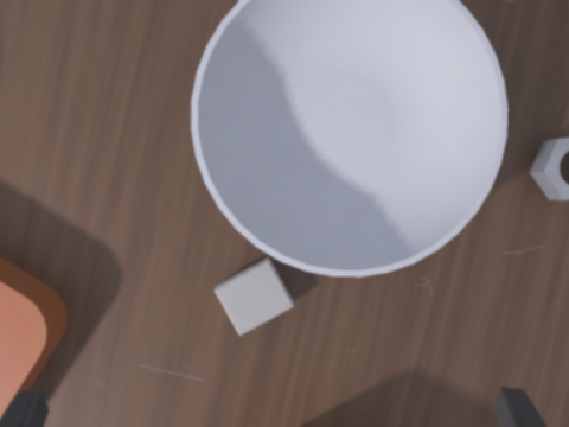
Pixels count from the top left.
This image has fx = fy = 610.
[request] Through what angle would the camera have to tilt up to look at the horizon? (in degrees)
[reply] 86
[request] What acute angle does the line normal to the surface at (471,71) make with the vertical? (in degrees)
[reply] 62
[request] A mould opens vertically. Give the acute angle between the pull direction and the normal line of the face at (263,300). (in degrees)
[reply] 0
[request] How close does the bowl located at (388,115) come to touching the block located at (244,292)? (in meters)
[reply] 0.017
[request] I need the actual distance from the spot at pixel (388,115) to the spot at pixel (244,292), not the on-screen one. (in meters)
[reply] 0.120
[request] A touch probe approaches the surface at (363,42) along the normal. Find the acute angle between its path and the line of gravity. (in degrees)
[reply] 31
